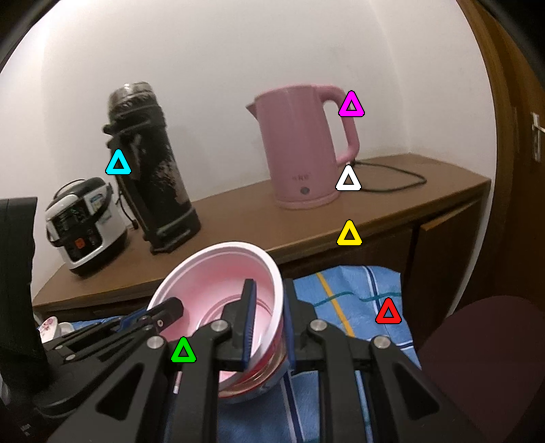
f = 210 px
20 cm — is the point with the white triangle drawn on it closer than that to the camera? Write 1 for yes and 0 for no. 0
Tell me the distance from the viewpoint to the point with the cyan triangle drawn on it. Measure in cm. 26.8
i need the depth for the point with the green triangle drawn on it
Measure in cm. 6.7
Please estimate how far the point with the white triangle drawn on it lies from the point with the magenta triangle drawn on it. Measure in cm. 30.7
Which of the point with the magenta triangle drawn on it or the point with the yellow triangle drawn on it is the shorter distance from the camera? point with the yellow triangle drawn on it
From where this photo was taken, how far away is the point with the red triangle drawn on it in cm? 23.0
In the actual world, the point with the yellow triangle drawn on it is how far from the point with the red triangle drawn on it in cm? 12.9
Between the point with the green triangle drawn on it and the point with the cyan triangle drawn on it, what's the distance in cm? 33.5
